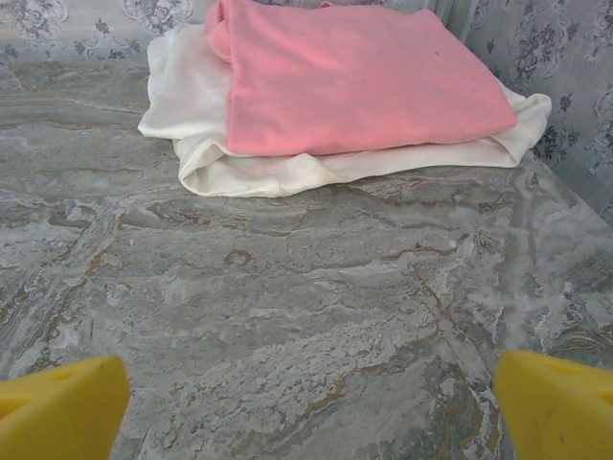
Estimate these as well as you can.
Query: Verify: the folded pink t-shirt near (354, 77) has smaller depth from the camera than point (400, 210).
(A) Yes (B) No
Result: B
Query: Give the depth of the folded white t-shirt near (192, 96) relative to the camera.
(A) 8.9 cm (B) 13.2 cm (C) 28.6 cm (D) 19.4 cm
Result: C
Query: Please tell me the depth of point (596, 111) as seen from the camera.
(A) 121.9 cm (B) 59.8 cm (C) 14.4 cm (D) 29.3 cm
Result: D
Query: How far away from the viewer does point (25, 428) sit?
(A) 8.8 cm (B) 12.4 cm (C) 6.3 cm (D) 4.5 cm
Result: C
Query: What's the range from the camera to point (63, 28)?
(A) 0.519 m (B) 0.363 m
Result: B
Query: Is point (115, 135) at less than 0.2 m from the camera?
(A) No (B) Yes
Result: A
